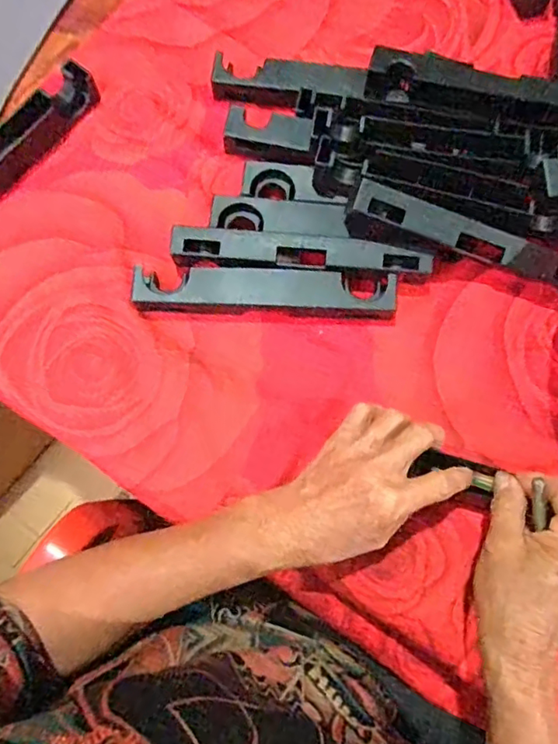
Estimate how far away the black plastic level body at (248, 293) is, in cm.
42.3
